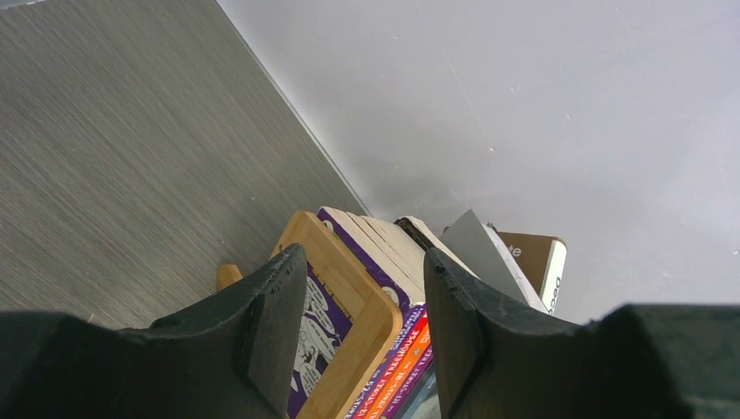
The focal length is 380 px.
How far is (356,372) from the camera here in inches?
10.42

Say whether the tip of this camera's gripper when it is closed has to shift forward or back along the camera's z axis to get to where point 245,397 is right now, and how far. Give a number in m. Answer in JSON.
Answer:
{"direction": "back", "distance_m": 0.072}

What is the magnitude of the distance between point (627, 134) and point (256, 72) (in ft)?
1.60

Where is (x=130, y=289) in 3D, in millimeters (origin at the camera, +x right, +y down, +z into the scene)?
(-224, 72, 350)

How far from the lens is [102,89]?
0.37 metres

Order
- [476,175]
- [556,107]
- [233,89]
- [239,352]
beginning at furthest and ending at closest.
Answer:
[476,175]
[233,89]
[556,107]
[239,352]

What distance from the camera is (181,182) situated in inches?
16.22

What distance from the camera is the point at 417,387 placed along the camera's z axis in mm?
342

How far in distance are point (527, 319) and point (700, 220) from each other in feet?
1.84

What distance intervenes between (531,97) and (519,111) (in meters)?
0.02

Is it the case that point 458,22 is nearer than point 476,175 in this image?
Yes

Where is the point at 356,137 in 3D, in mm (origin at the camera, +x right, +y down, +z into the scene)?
(-21, -116, 589)

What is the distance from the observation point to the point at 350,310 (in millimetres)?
278

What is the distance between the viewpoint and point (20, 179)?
30.8 centimetres

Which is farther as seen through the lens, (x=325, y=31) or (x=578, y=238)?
(x=578, y=238)

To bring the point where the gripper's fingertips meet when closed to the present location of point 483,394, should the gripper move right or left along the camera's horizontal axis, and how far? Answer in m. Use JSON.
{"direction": "right", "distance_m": 0.024}

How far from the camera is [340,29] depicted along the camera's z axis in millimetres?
487

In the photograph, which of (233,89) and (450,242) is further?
(233,89)

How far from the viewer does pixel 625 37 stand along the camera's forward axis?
392mm

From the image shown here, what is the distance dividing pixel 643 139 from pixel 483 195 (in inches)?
8.20

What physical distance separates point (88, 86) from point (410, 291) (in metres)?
0.36

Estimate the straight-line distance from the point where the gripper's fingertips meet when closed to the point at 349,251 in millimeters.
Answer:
155

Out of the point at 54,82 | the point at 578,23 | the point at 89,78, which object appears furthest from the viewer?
the point at 578,23

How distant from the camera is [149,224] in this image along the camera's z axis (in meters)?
0.38

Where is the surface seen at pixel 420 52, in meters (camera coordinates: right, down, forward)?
(0.063, -0.200, 0.472)

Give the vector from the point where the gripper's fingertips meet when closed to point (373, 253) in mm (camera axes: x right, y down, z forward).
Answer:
(6, 15, 151)

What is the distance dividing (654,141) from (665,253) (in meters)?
0.18
